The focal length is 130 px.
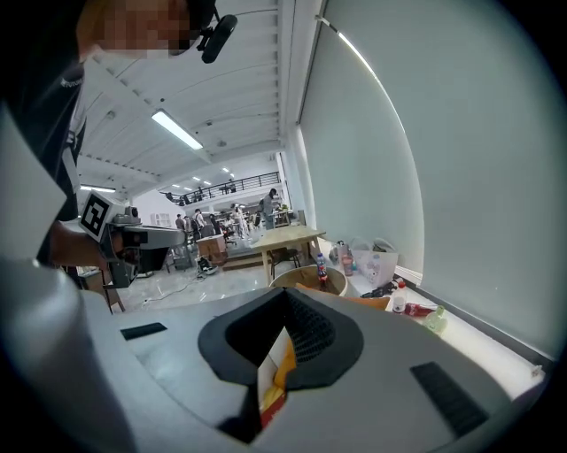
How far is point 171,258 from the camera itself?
3386mm

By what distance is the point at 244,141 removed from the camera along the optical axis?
2.84 meters

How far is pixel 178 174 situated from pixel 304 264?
4014mm

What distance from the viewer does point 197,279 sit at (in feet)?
8.20

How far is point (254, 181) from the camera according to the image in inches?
180.95

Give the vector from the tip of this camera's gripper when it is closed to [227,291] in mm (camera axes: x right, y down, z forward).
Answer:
(-875, 1064, 1783)

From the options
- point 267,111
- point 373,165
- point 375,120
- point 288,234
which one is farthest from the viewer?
point 267,111

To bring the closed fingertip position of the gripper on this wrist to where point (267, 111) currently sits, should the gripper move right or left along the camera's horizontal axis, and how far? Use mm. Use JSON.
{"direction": "left", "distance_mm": 261}

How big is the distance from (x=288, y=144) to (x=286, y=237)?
6.478 ft

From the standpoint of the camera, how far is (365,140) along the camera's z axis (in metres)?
0.72

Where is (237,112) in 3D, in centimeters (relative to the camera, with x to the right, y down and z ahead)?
(-77.1, -186.8, 185.5)

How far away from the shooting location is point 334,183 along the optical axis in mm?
1353

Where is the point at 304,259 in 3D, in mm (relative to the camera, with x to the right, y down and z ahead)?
(433, 773, 2611)

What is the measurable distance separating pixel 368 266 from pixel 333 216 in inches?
32.04

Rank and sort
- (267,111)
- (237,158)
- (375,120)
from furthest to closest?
(237,158)
(267,111)
(375,120)

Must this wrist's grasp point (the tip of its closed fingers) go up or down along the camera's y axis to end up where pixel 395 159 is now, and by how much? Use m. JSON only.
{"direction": "up", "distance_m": 0.378}

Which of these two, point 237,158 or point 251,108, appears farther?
point 237,158

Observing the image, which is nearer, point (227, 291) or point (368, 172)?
point (368, 172)

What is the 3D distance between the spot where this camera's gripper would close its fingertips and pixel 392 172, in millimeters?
846

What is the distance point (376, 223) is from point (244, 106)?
2.48 meters

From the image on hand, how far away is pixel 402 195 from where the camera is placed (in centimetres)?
56.3

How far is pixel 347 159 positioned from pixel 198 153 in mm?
3016

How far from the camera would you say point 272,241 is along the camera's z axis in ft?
4.71

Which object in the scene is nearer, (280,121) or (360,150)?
(360,150)

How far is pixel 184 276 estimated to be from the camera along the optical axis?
8.965 ft

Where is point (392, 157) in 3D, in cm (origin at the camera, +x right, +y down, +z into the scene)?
(58.9, -34.0, 55.5)

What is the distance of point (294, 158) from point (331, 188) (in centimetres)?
113.7
